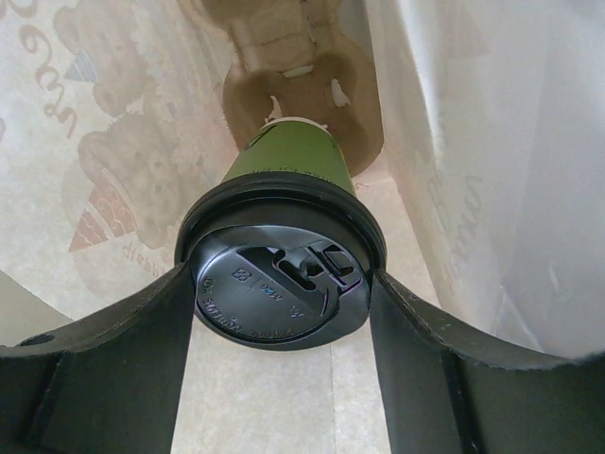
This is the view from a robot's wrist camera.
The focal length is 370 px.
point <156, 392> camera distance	9.6 cm
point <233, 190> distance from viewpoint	13.1 cm
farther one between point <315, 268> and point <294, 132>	point <294, 132>
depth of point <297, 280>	13.8 cm
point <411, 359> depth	8.7 cm
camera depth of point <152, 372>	9.4 cm
